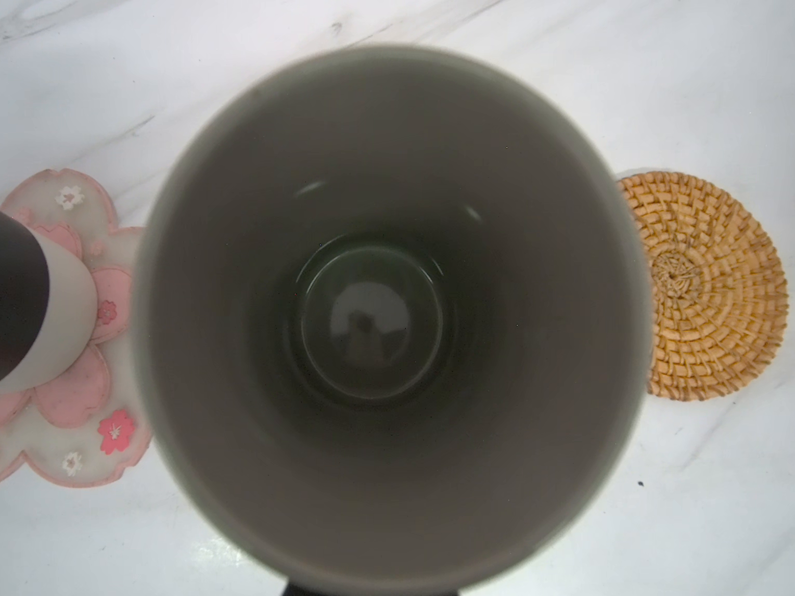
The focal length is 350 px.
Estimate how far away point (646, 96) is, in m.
0.190
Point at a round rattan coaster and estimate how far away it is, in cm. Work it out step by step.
Location: (719, 284)
Opposite edges: (694, 176), (725, 394)
Span in pixels = sqrt((725 - 694)^2 + (394 - 176)^2) = 220 px
Physical span: about 10.0 cm
Depth = focal length * physical span / span in pixels = 350 * 10.0 / 220 = 15.9 cm
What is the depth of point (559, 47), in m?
0.196
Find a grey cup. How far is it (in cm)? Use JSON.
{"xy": [389, 488], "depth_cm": 7.4}
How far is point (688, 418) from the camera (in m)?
0.161
